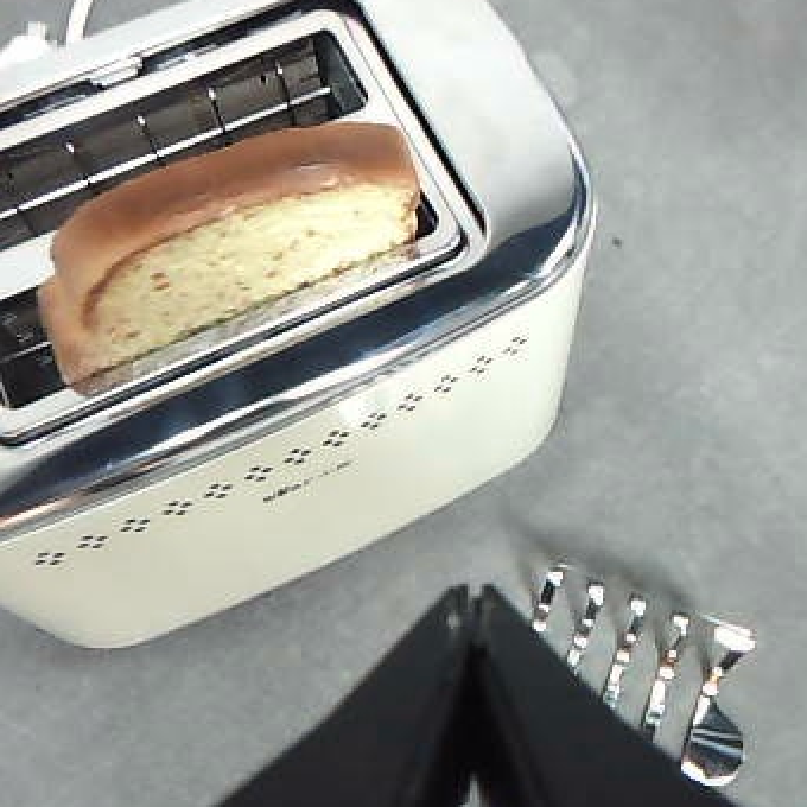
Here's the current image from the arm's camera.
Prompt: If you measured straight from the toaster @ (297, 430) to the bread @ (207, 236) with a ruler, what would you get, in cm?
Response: 6.7 centimetres

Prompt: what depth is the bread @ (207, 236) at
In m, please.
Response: 0.282 metres

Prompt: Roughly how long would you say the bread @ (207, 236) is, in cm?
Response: 11.0 centimetres

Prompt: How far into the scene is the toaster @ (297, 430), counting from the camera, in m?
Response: 0.321 metres

